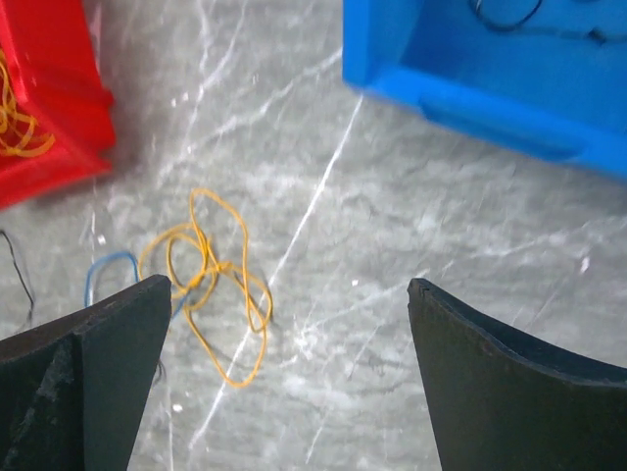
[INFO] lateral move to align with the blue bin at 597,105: right 160 millimetres
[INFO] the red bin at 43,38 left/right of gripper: left
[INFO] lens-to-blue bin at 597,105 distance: 221 millimetres
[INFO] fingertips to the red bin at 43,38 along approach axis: 185 millimetres
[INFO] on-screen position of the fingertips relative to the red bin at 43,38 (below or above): below
